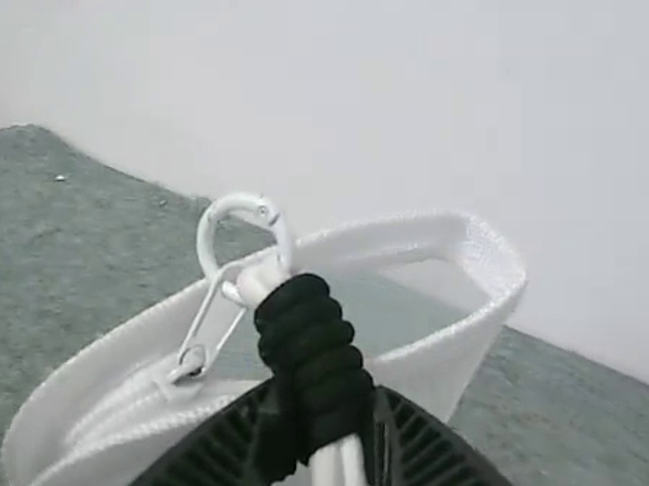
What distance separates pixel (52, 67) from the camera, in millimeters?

680

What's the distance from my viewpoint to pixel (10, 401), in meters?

0.410

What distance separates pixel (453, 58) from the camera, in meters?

0.452

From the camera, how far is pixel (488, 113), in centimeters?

45.5

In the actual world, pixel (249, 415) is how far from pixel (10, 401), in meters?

0.347

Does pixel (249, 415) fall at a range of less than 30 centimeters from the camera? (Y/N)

Y

